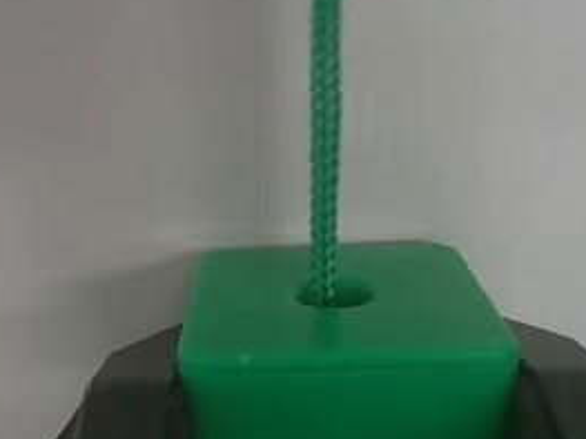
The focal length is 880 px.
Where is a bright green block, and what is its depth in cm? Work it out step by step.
Location: (350, 420)
Edge pixels: (196, 437), (499, 430)
Apparent size = √((499 − 196)² + (437 − 430)²) = 303 px
Real size ≈ 2.6 cm
Distance = focal length × real size ÷ apparent size = 880 × 2.6 ÷ 303 = 7.6 cm
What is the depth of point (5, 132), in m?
0.09
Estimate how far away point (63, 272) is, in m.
0.10
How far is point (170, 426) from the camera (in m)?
0.07
